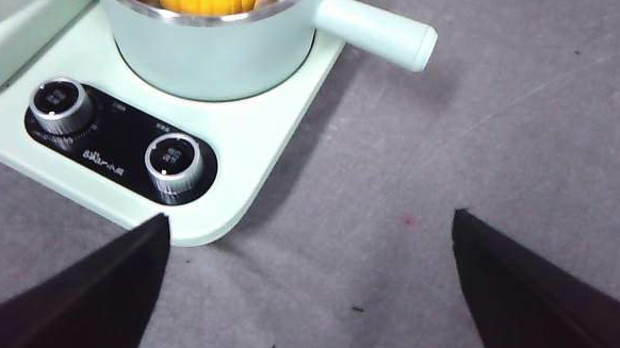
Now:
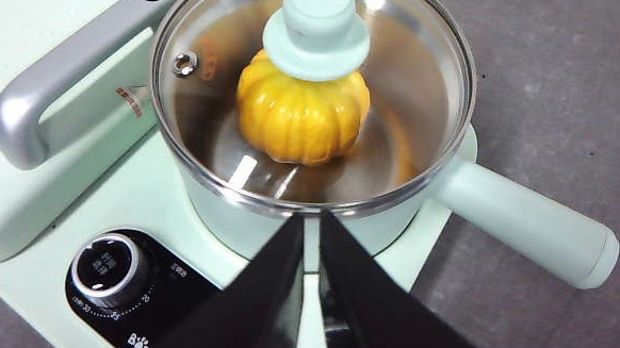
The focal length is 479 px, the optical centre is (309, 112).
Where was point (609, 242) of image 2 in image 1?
[429, 32]
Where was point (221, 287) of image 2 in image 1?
[158, 117]
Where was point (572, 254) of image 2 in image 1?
[403, 45]
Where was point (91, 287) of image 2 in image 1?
[47, 113]
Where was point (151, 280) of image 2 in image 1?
[97, 115]
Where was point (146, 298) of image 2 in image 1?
[94, 127]
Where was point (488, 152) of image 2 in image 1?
hidden
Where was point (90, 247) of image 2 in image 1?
[42, 87]
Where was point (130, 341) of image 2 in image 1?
[85, 155]
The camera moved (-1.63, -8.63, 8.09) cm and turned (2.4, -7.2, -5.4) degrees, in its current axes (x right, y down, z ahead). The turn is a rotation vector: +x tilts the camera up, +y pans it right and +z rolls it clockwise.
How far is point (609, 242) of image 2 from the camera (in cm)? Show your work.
Match in image 1: (429, 32)
Lens distortion: small
Without the rotation = (429, 32) rotated by (-2.4, 7.2, 5.4) degrees = (501, 65)
Parallax in y = 65 - 242 = -177 px
Pixels from centre = 65 - 112 = -47 px
Depth = (focal length * move down - pixels from centre * move ahead) / parallax = (479 * (-8.63) - (-47) * 8.09) / (-177) = (-4133.77 - (-380.23)) / (-177) = -3753.54 / (-177) = 21.2 cm
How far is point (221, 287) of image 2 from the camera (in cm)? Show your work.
Match in image 1: (158, 117)
Lens distortion: small
Without the rotation = (158, 117) rotated by (-2.4, 7.2, 5.4) degrees = (221, 126)
Parallax in y = 126 - 287 = -161 px
Pixels from centre = 126 - 112 = 14 px
Depth = (focal length * move down - pixels from centre * move ahead) / parallax = (479 * (-8.63) - 14 * 8.09) / (-161) = (-4133.77 - 113.26) / (-161) = -4247.03 / (-161) = 26.4 cm
